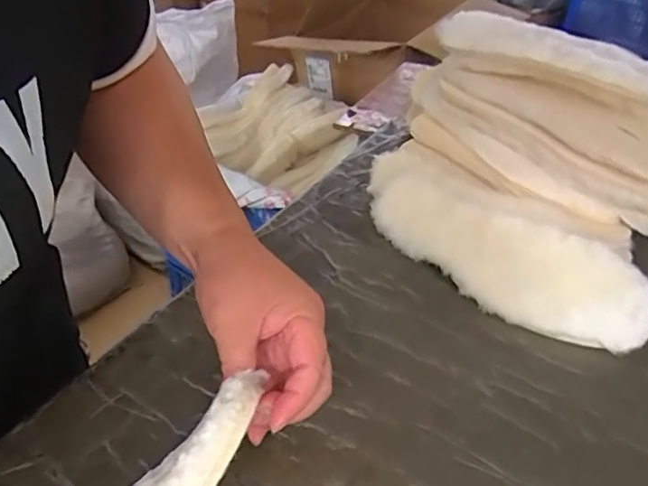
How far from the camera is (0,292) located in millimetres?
250

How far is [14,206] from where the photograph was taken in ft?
0.804

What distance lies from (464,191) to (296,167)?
24.71 inches

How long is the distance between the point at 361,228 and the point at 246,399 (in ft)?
1.033

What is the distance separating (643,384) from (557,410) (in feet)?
0.299

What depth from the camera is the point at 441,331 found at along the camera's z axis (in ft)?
1.647

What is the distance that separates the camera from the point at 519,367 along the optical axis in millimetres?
471

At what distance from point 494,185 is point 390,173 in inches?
4.51

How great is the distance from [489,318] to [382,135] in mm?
342

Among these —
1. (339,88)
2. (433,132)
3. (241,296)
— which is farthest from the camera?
(339,88)

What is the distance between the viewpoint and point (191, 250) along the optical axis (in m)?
0.380

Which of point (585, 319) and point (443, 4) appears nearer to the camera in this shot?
point (585, 319)

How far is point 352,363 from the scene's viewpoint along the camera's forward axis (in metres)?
0.464

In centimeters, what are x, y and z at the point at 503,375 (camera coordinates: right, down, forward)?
(14.9, 11.0, 46.6)

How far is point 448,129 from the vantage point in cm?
66.7

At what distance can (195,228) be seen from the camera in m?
0.373

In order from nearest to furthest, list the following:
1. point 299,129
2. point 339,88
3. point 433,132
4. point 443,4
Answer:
point 433,132, point 299,129, point 339,88, point 443,4

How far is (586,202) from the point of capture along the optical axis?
56.6 cm

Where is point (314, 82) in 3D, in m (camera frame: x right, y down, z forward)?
(-0.025, -0.405, 1.422)

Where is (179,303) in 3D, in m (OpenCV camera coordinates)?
(-0.122, 0.051, 0.475)

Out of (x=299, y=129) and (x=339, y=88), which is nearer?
(x=299, y=129)

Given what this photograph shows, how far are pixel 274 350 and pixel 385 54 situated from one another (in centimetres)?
102.5

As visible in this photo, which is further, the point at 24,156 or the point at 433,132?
the point at 433,132
